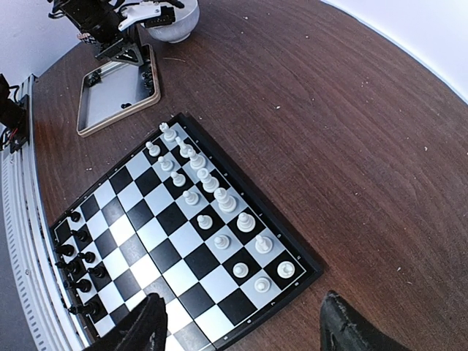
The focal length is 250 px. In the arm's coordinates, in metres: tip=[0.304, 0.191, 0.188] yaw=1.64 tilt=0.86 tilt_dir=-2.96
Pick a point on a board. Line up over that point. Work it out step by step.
Board: at (147, 238)
Spot straight below the gripper: (261, 292)
Offset right in the picture ≈ -0.133 m
Offset up in the picture ≈ 0.060 m
Picture right, in the arm's axes = (cos(yaw), sin(yaw)) = (cos(1.64), sin(1.64)) = (-0.069, 0.998)
Picture up, in the arm's axes = (-sin(yaw), cos(yaw)) = (-0.998, -0.069)
Move = offset right * picture right + offset up * picture up = -0.133 * (-0.069, 0.998) + 0.060 * (-0.998, -0.069) = (-0.051, -0.137) m
New position = tip + move = (0.304, 0.191) + (-0.051, -0.137) = (0.253, 0.054) m
Length of the move = sqrt((-0.051)^2 + (-0.137)^2) = 0.146 m
Already lined up (within 0.02 m)? 0.146 >= 0.02, so no
